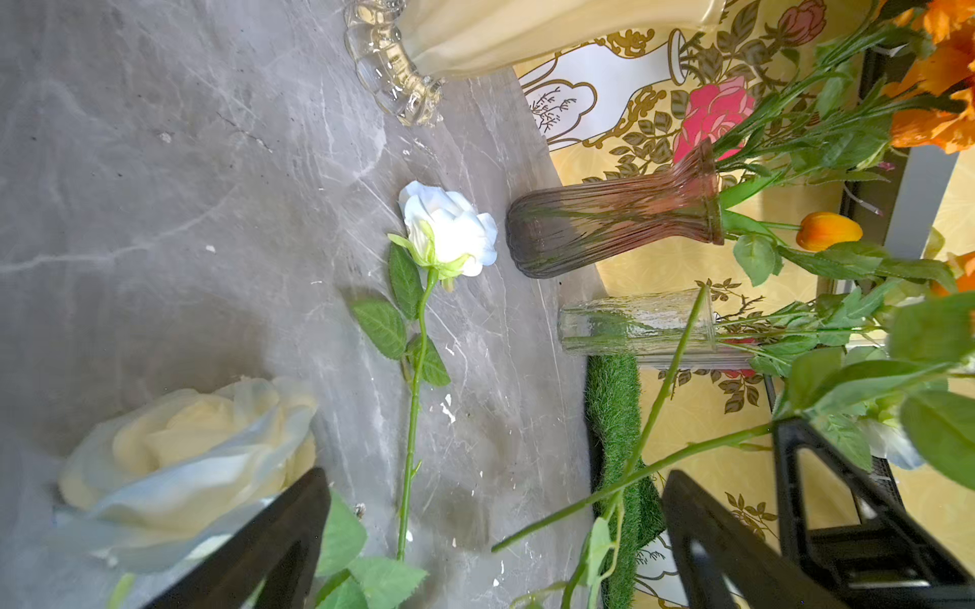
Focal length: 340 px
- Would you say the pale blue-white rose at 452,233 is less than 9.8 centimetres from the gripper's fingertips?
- No.
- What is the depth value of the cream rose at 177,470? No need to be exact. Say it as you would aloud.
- Eleven centimetres.
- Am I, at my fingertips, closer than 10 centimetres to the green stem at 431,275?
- No.
